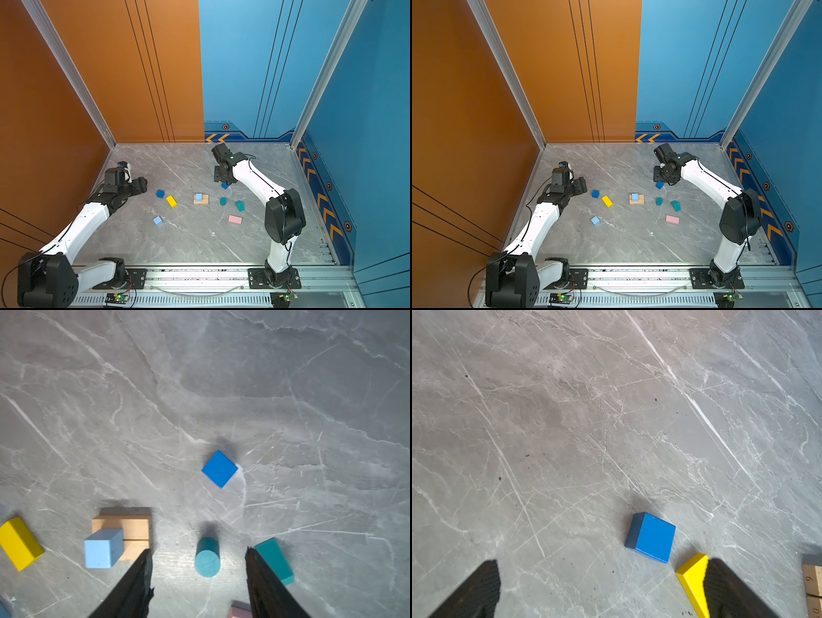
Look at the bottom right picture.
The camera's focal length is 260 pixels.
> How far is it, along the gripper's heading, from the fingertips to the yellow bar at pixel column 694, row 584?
Approx. 82 mm.
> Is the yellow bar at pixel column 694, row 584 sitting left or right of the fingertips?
That's right.
